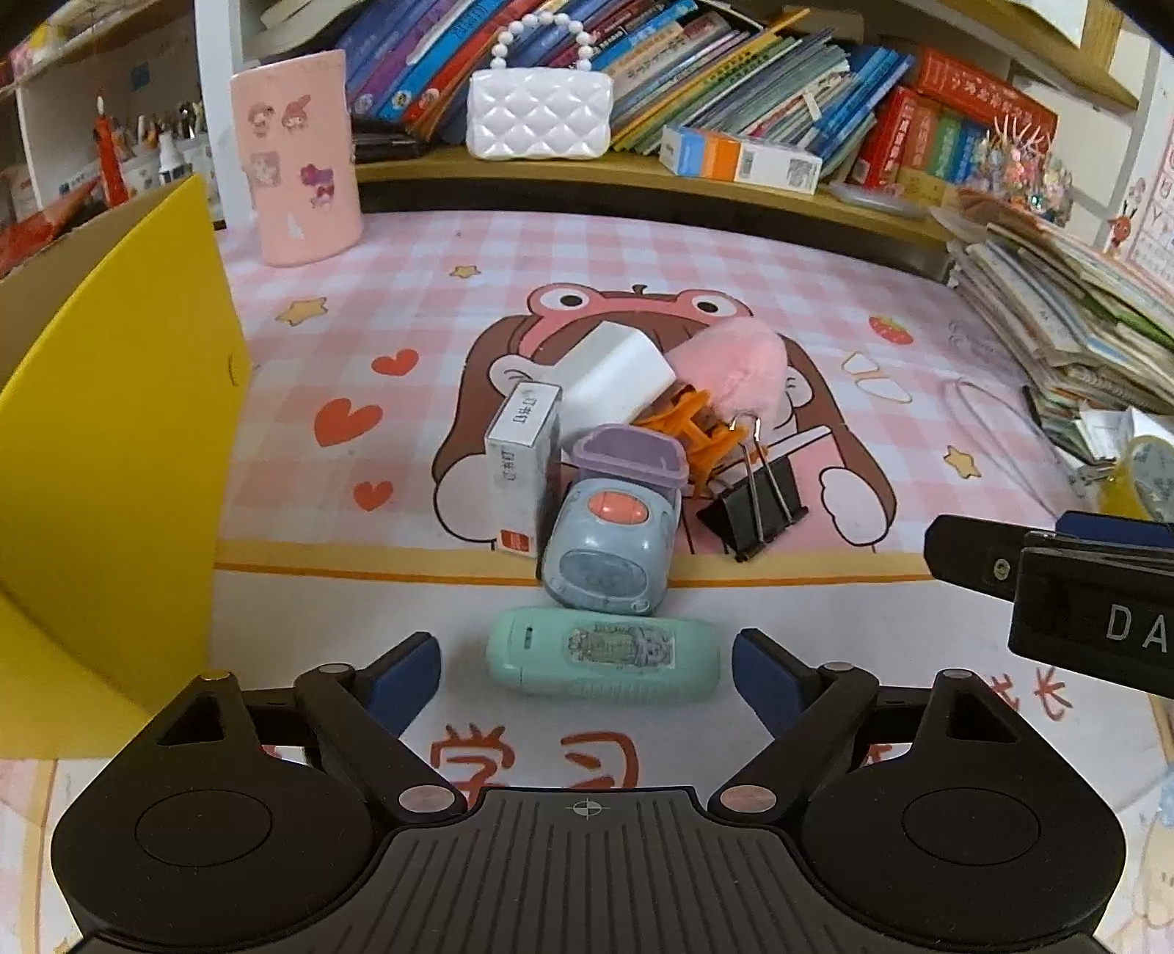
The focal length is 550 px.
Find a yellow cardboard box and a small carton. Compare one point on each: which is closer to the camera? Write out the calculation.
Yellow cardboard box: at (144, 455), depth ≈ 12.9 cm
Small carton: at (523, 455), depth ≈ 15.7 cm
Compare the depths: 12.9 < 15.7
Answer: yellow cardboard box
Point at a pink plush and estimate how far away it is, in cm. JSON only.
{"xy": [735, 359], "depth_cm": 19.0}
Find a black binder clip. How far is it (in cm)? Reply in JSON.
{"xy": [748, 514], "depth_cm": 19.6}
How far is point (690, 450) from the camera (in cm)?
19.5
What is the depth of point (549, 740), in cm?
15.0
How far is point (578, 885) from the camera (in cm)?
4.6
